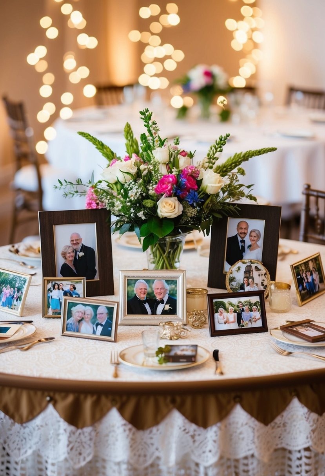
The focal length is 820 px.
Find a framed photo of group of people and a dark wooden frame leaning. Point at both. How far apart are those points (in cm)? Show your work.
Framed photo of group of people: at (236, 313), depth ≈ 221.0 cm
Dark wooden frame leaning: at (101, 244), depth ≈ 238.5 cm
Gap across the image ≈ 42.1 cm
Depth gap = 238.5 - 221.0 = 17.5 cm
Total distance = sqrt(gap across the image^2 + depth gap^2) = sqrt(42.1^2 + 17.5^2) = 45.6 cm
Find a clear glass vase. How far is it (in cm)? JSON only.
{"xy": [166, 253], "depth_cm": 238.1}
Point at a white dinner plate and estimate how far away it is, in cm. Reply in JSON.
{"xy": [138, 359], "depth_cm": 204.7}
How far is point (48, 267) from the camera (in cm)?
235.3
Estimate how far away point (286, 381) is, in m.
1.980
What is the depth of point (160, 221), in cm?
225.8
